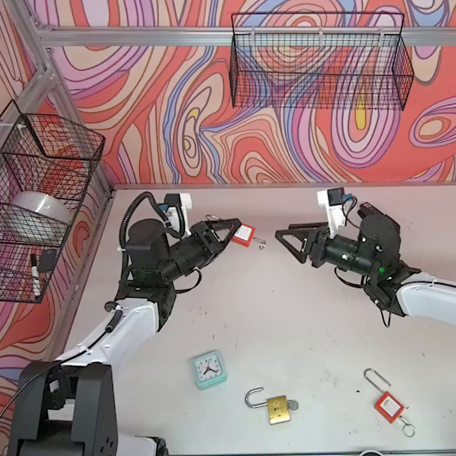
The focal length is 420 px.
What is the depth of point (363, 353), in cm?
91.8
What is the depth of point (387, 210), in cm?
119.2
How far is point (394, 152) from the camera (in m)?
1.20
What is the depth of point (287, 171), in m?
1.25
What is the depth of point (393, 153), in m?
1.21
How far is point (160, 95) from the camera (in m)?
1.05
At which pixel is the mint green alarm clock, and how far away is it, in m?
(210, 372), 0.856 m
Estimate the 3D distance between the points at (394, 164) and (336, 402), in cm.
70.6
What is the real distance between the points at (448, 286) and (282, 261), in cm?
51.0
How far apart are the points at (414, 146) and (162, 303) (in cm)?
85.3
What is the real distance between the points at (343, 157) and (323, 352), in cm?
57.5
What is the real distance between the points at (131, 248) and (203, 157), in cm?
61.2
